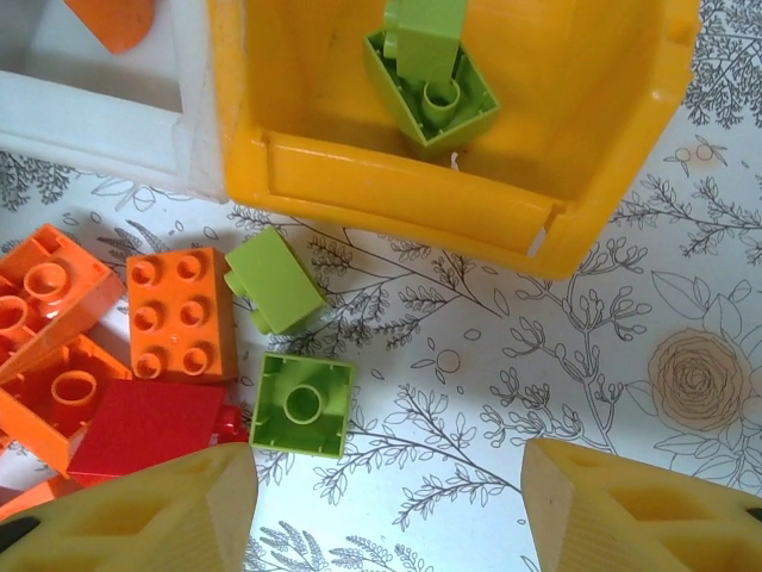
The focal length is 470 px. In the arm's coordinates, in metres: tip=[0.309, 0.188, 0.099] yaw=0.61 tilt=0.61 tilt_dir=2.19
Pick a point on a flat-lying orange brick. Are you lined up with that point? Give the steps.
Flat-lying orange brick: pixel (179, 317)
Spot straight below the gripper: (390, 417)
Offset right in the image ≈ -0.072 m
Offset up in the image ≈ 0.037 m
Image right, in the arm's axes = (cos(yaw), sin(yaw)) = (cos(0.61), sin(0.61)) = (0.820, 0.573)
Image up, in the arm's axes = (-sin(yaw), cos(yaw)) = (-0.573, 0.820)
Move = offset right × image right + offset up × image up = -0.072 × (0.820, 0.573) + 0.037 × (-0.573, 0.820) = (-0.080, -0.011) m
Target = tip + move = (0.309, 0.188) + (-0.080, -0.011) = (0.229, 0.177) m
Length of the move = √((-0.080)² + (-0.011)²) = 0.081 m
Lined up (within 0.02 m)? 0.081 ≥ 0.02, so no
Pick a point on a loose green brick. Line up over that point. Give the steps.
Loose green brick: pixel (303, 403)
Spot straight below the gripper: (390, 417)
Offset right in the image ≈ -0.031 m
Offset up in the image ≈ 0.007 m
Image right, in the arm's axes = (cos(yaw), sin(yaw)) = (cos(0.61), sin(0.61)) = (0.820, 0.573)
Image up, in the arm's axes = (-sin(yaw), cos(yaw)) = (-0.573, 0.820)
Move = offset right × image right + offset up × image up = -0.031 × (0.820, 0.573) + 0.007 × (-0.573, 0.820) = (-0.029, -0.012) m
Target = tip + move = (0.309, 0.188) + (-0.029, -0.012) = (0.280, 0.176) m
Length of the move = √((-0.029)² + (-0.012)²) = 0.031 m
Lined up before the move (within 0.02 m)? 0.031 ≥ 0.02, so no
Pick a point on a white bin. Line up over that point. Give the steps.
White bin: pixel (82, 100)
Spot straight below the gripper: (390, 417)
Offset right in the image ≈ -0.096 m
Offset up in the image ≈ 0.105 m
Image right, in the arm's axes = (cos(yaw), sin(yaw)) = (cos(0.61), sin(0.61)) = (0.820, 0.573)
Image up, in the arm's axes = (-sin(yaw), cos(yaw)) = (-0.573, 0.820)
Move = offset right × image right + offset up × image up = -0.096 × (0.820, 0.573) + 0.105 × (-0.573, 0.820) = (-0.139, 0.031) m
Target = tip + move = (0.309, 0.188) + (-0.139, 0.031) = (0.170, 0.219) m
Length of the move = √((-0.139)² + 0.031²) = 0.142 m
Lined up before the move (within 0.02 m)? 0.142 ≥ 0.02, so no
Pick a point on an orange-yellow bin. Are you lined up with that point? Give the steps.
Orange-yellow bin: pixel (394, 190)
Spot straight below the gripper: (390, 417)
Offset right in the image ≈ 0.003 m
Offset up in the image ≈ 0.074 m
Image right, in the arm's axes = (cos(yaw), sin(yaw)) = (cos(0.61), sin(0.61)) = (0.820, 0.573)
Image up, in the arm's axes = (-sin(yaw), cos(yaw)) = (-0.573, 0.820)
Move = offset right × image right + offset up × image up = 0.003 × (0.820, 0.573) + 0.074 × (-0.573, 0.820) = (-0.040, 0.062) m
Target = tip + move = (0.309, 0.188) + (-0.040, 0.062) = (0.269, 0.250) m
Length of the move = √((-0.040)² + 0.062²) = 0.074 m
Lined up (within 0.02 m)? 0.074 ≥ 0.02, so no
